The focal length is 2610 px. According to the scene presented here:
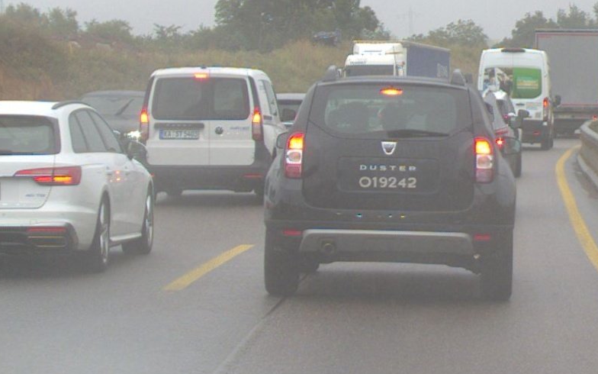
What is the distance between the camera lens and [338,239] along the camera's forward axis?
1816 centimetres

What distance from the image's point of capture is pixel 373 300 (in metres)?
18.1

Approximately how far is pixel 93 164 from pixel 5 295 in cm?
120

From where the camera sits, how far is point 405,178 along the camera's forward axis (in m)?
18.0

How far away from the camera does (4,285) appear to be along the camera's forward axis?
20253 millimetres

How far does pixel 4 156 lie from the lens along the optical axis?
2041 cm

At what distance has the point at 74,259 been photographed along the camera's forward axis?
2034 cm

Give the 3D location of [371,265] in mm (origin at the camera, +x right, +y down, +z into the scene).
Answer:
(508, 541, 18166)

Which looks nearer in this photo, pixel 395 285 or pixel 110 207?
pixel 395 285

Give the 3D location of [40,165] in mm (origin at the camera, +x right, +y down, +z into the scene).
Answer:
(-1997, -167, 20292)

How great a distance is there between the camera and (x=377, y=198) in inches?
714

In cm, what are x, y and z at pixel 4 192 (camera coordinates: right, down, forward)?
(-227, 4, 2034)

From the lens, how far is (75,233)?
20289 millimetres

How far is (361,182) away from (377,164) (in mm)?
163

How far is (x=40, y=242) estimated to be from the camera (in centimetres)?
2024

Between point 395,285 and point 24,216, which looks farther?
point 24,216

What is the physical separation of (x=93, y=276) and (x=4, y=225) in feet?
2.57

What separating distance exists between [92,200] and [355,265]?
3.01 metres

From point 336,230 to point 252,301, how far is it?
2.52 ft

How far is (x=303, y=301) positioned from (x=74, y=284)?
2.75m
